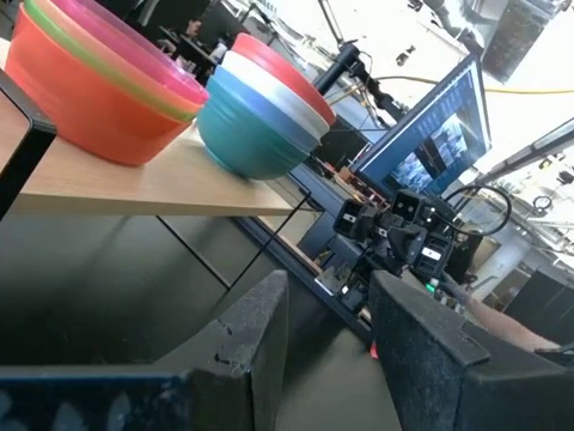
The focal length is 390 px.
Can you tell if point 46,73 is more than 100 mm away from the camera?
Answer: yes
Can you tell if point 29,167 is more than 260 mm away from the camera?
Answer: no
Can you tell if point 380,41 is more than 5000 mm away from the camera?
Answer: no
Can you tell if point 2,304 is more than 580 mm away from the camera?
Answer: no
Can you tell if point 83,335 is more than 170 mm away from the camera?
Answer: yes
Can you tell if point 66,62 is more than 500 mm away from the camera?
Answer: no
